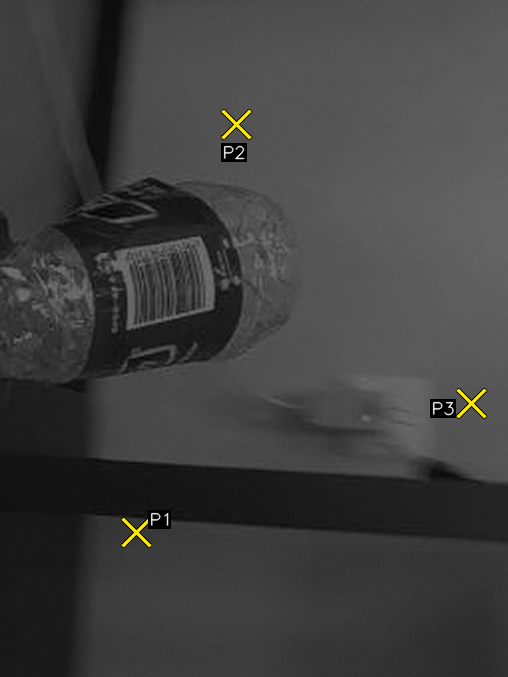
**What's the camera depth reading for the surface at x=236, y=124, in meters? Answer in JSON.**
{"result_m": 0.965}

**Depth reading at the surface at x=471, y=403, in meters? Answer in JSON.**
{"result_m": 0.848}

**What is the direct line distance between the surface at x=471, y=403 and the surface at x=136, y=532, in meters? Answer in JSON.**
{"result_m": 0.386}

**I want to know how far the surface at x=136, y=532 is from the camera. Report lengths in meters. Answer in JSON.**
{"result_m": 0.871}

